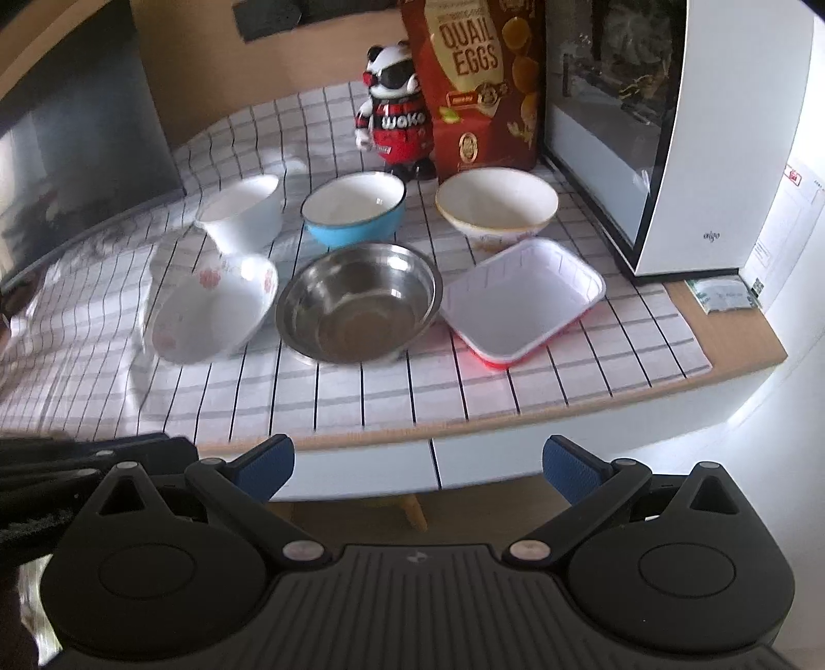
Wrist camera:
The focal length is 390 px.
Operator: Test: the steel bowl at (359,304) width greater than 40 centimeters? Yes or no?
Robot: No
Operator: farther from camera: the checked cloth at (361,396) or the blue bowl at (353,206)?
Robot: The blue bowl
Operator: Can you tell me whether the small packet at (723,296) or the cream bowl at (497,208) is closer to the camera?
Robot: The small packet
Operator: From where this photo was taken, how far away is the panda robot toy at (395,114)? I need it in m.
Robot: About 0.491 meters
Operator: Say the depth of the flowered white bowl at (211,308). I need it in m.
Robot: About 0.476 meters
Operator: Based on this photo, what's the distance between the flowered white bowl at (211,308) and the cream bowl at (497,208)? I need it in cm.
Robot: About 42.5 centimeters
